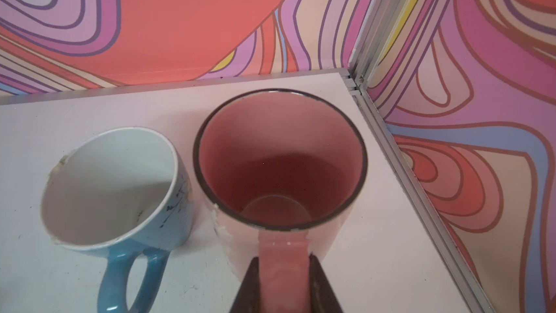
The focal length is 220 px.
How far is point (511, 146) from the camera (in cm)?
21.8
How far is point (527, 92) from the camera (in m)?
0.202
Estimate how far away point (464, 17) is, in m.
0.246
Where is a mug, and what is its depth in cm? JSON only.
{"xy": [116, 205], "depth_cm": 19.2}
